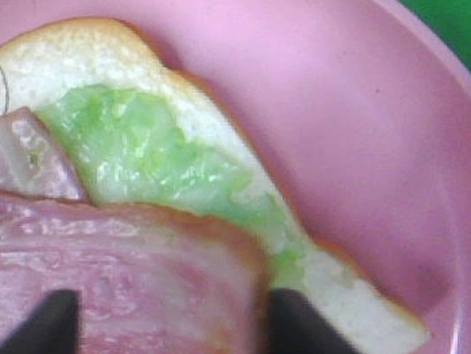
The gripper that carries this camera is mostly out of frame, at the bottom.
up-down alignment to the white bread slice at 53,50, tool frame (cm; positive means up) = +3.7
